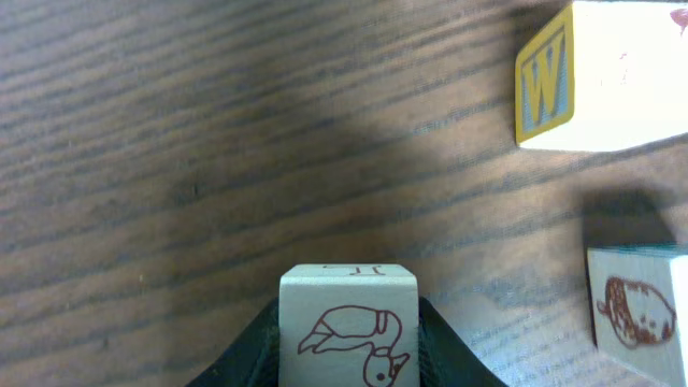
(1) Quick one: depth of the spot at pixel (x=541, y=154)? Answer in centimeters.
Solution: 11.0 centimeters
(2) How far off is the spot at pixel (x=390, y=345) from whoever took this picture? Answer in centimeters.
Solution: 7.5 centimeters
(3) Give the depth of the spot at pixel (x=287, y=174) relative to the camera. Answer in centimeters.
Solution: 10.9 centimeters
(4) What is the depth value of the spot at pixel (x=367, y=197)? Answer in centimeters.
Solution: 10.8 centimeters
